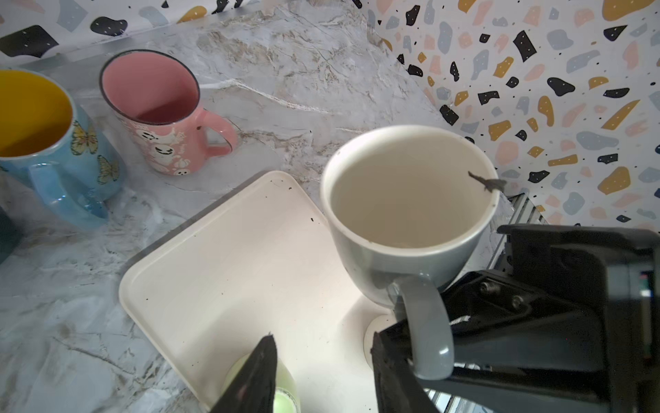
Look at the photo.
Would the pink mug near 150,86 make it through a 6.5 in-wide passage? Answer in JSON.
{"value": true}
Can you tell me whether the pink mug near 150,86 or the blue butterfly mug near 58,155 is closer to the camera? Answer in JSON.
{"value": "blue butterfly mug"}
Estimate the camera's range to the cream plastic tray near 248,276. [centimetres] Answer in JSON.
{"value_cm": 33}
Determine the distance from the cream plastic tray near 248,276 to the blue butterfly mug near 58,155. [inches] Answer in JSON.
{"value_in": 9}
